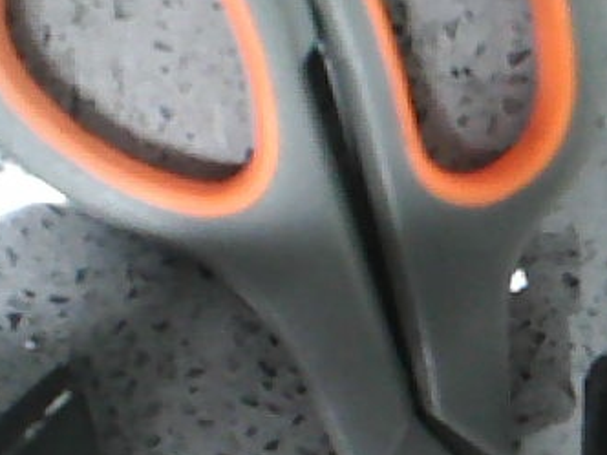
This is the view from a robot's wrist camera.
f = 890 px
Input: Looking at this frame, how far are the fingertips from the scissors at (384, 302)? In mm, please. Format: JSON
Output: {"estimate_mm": 17}
